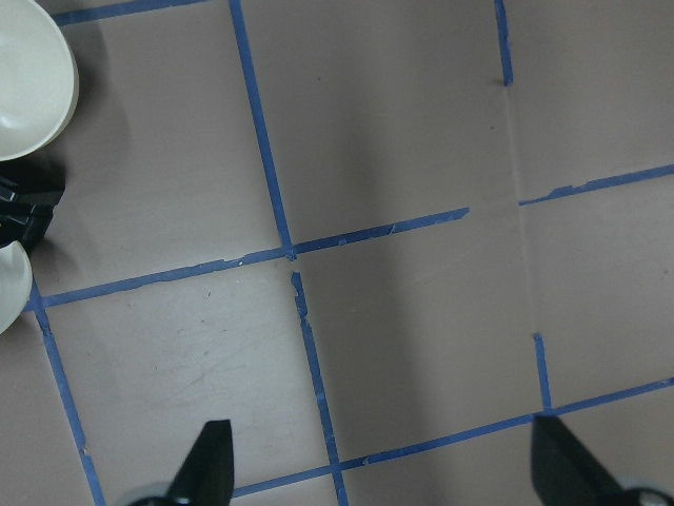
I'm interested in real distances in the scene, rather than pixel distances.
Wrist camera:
Q: How far is the spot at pixel x=313, y=94 away from the spot at pixel x=324, y=89?
A: 1.2 cm
Q: How far into the scene is the spot at pixel x=381, y=28, counting from the camera?
A. 22.6 cm
B. 11.3 cm
C. 45.3 cm
A: C
Q: Estimate the true distance between the spot at pixel x=381, y=28 and the spot at pixel x=220, y=25.
A. 14.6 cm
B. 25.7 cm
A: A
Q: Find the depth of the spot at pixel x=324, y=89.
A. 20.9 cm
B. 45.5 cm
C. 217.1 cm
D. 99.4 cm
A: B
Q: How far away from the viewer does the spot at pixel x=448, y=75 sit?
A. 13.5 cm
B. 7.3 cm
C. 46.7 cm
D. 25.1 cm
A: C
